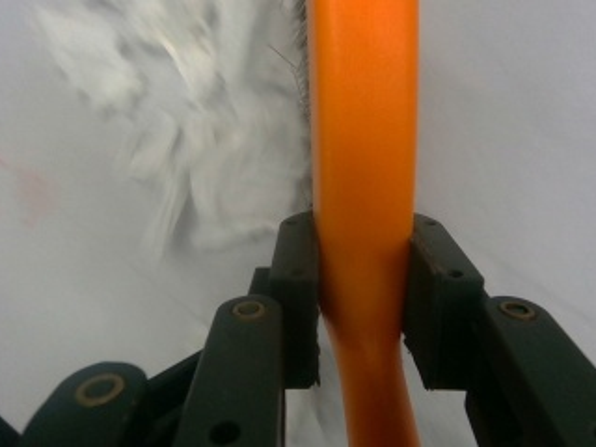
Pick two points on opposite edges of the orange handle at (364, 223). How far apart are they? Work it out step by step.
Real size ≈ 2.1 cm
Opposite edges: (317, 223), (410, 223)
Size in pixels = 410 - 317 = 93 px
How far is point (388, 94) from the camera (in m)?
0.09
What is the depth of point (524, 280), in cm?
14.8
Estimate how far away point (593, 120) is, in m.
0.14
